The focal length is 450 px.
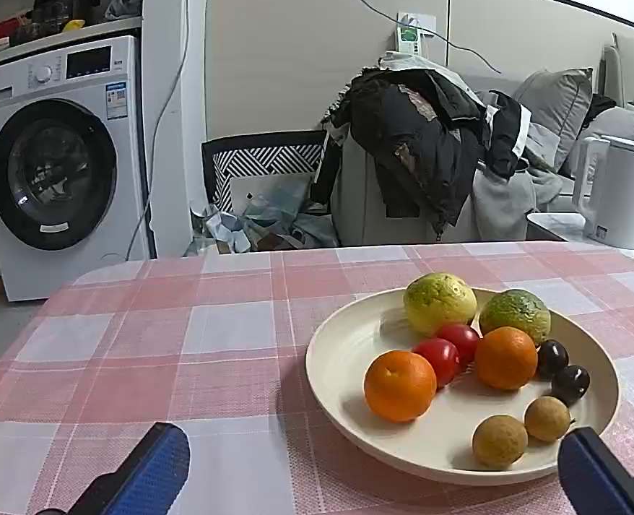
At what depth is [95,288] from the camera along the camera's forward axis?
1.417 feet

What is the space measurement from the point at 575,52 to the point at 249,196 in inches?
72.60

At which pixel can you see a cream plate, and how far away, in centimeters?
(342, 352), 29.6 centimeters

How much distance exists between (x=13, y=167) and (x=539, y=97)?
1.947 meters

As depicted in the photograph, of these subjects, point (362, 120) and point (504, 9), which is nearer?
point (362, 120)

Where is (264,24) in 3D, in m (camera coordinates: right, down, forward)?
(-0.253, -1.022, 1.745)

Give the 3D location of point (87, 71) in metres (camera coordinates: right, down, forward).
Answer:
(-0.739, -0.594, 1.180)

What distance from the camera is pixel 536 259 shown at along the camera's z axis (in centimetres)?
47.4

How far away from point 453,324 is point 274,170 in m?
1.728

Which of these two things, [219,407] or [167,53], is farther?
[167,53]

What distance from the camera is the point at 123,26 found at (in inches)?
46.99

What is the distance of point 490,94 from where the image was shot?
57.24 inches

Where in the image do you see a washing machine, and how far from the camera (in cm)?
(53,171), 136.3 cm

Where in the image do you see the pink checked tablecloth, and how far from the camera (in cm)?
(212, 352), 32.1 cm

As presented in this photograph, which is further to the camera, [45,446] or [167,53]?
[167,53]

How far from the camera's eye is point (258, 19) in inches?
68.27

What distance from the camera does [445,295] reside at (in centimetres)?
29.6

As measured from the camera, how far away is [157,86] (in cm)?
127.3

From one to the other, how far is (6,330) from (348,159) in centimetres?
136.5

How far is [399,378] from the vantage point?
22.7 cm
